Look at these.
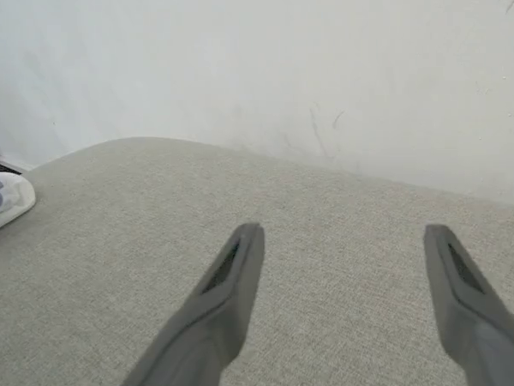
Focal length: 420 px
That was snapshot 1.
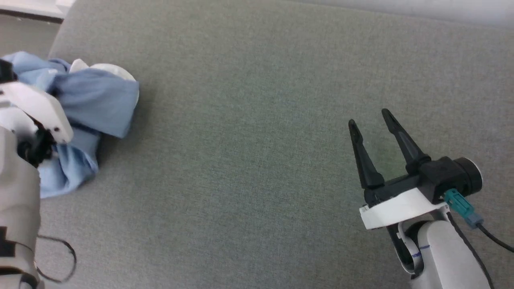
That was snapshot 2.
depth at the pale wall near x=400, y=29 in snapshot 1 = 40.1 centimetres
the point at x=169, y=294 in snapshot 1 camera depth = 25.8 centimetres
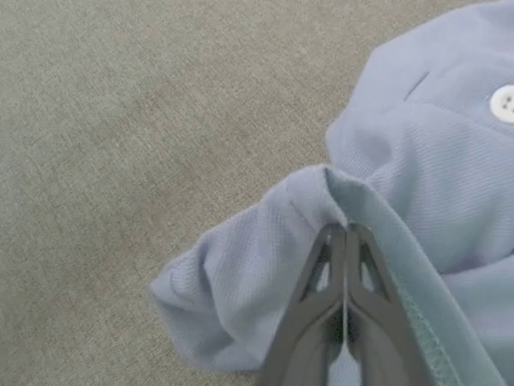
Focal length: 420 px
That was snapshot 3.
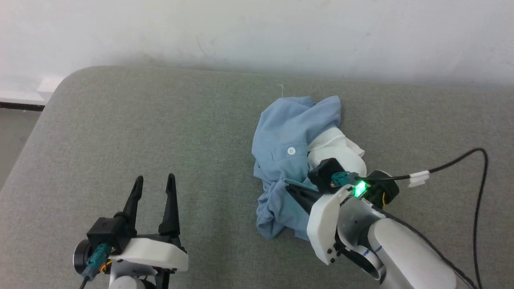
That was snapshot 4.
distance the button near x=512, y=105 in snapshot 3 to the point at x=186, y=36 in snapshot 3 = 21.8 centimetres
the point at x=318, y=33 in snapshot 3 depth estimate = 26.1 centimetres
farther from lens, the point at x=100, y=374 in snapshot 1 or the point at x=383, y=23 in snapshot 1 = the point at x=383, y=23 in snapshot 1
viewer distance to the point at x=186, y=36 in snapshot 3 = 27.9 centimetres
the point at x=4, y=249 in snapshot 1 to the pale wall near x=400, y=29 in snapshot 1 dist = 38.8 centimetres
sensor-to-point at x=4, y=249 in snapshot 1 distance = 35.8 centimetres
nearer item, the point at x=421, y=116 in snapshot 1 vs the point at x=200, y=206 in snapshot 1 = the point at x=200, y=206 in snapshot 1
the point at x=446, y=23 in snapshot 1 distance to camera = 36.4 centimetres
